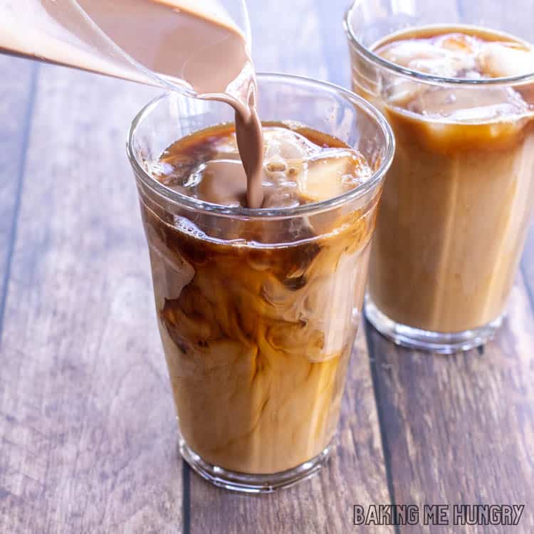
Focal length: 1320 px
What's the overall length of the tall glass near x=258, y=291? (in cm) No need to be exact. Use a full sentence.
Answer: Along its longest axis, the tall glass near x=258, y=291 measures 15 centimeters.
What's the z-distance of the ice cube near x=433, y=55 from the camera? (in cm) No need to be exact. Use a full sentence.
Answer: The depth of the ice cube near x=433, y=55 is 54 centimeters.
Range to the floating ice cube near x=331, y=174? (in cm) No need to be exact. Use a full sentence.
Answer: The estimated depth of the floating ice cube near x=331, y=174 from the camera is 47 centimeters.
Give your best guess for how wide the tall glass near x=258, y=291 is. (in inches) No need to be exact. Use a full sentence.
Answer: The tall glass near x=258, y=291 has a width of 3 inches.
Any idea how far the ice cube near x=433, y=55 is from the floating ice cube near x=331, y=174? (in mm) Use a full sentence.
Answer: From the ice cube near x=433, y=55 to the floating ice cube near x=331, y=174 it is 104 millimeters.
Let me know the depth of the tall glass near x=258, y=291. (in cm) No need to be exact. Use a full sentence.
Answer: The tall glass near x=258, y=291 sits 45 centimeters from the camera.
